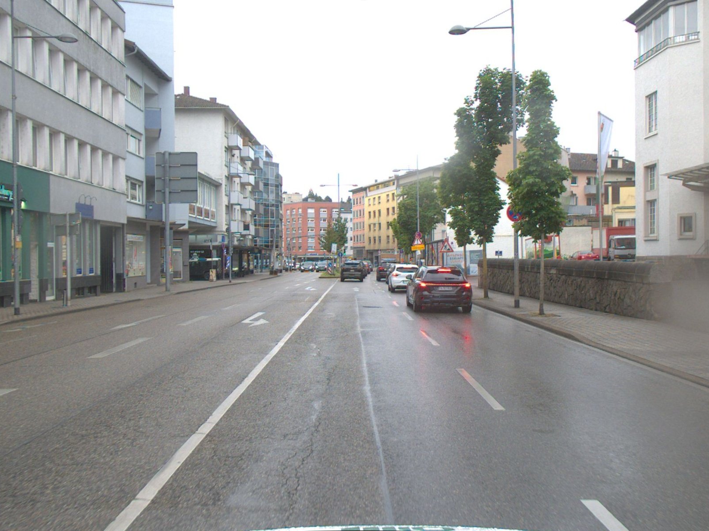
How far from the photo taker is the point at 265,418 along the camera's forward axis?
7322mm

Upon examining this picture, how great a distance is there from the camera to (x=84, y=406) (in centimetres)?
762

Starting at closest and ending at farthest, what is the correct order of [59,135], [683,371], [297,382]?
[297,382] < [683,371] < [59,135]

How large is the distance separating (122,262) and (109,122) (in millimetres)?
7390

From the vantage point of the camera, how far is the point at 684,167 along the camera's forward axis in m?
36.4

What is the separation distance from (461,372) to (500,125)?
745 inches

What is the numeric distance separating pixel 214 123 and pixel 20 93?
43.7 meters

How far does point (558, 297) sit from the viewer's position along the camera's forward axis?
982 inches

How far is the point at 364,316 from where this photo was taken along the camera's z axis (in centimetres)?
2132

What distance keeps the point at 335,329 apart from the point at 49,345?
20.2 ft

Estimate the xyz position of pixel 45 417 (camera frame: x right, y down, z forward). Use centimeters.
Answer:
(-309, 145, 718)

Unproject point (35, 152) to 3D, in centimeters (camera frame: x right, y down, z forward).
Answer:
(-1307, -440, 2943)

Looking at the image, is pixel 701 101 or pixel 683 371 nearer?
pixel 683 371

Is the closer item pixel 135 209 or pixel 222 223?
pixel 135 209

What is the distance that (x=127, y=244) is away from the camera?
40122 millimetres

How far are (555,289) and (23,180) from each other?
2019 centimetres

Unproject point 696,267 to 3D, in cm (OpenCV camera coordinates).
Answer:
(1652, 12, 3442)

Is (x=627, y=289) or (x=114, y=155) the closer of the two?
(x=627, y=289)

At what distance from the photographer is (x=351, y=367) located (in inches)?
433

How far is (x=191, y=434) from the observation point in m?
6.51

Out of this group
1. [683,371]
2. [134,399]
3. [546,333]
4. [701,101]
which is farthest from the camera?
[701,101]

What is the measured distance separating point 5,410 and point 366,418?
3.83m

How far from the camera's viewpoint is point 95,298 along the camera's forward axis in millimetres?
35593
